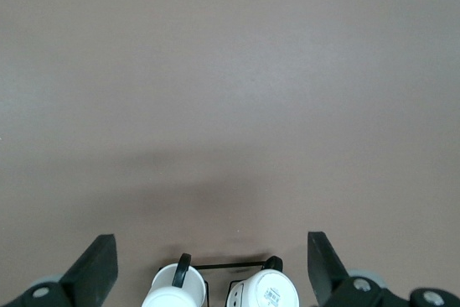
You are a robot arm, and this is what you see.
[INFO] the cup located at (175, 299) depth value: 482 mm
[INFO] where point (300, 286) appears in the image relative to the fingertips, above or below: below
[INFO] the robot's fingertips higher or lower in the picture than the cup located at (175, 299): higher
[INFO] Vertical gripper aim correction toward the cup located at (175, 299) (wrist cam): down
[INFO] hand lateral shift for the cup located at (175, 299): left: 74 mm
